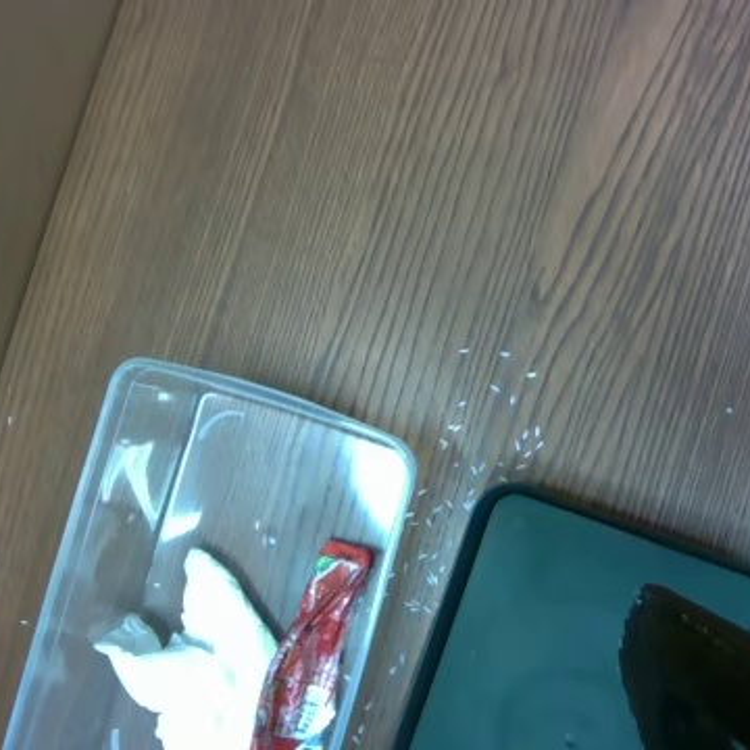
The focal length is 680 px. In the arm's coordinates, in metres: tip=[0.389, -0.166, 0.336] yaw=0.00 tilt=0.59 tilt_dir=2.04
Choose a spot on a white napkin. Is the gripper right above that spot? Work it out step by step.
White napkin: pixel (192, 680)
Spot straight below the gripper: (460, 477)
Gap right in the image ≈ -0.162 m
Gap up in the image ≈ -0.128 m
Image right, in the arm's axes = (cos(yaw), sin(yaw)) = (cos(0.00), sin(0.00)) = (1.000, 0.000)
Image up, in the arm's axes = (-sin(yaw), cos(yaw)) = (0.000, 1.000)
Move = gap right × image right + gap up × image up = -0.162 × (1.000, 0.000) + (-0.128) × (0.000, 1.000) = (-0.162, -0.128) m
Target = tip + move = (0.389, -0.166) + (-0.162, -0.128) = (0.227, -0.294) m
Length of the move = √((-0.162)² + (-0.128)²) = 0.206 m
Lined up (within 0.02 m)? 0.206 ≥ 0.02, so no
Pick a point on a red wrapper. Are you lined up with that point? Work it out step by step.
Red wrapper: pixel (294, 711)
Spot straight below the gripper: (460, 477)
Gap right in the image ≈ -0.097 m
Gap up in the image ≈ -0.141 m
Image right, in the arm's axes = (cos(yaw), sin(yaw)) = (cos(0.00), sin(0.00)) = (1.000, 0.000)
Image up, in the arm's axes = (-sin(yaw), cos(yaw)) = (0.000, 1.000)
Move = gap right × image right + gap up × image up = -0.097 × (1.000, 0.000) + (-0.141) × (0.000, 1.000) = (-0.097, -0.141) m
Target = tip + move = (0.389, -0.166) + (-0.097, -0.141) = (0.292, -0.307) m
Length of the move = √((-0.097)² + (-0.141)²) = 0.171 m
Lined up (within 0.02 m)? 0.171 ≥ 0.02, so no
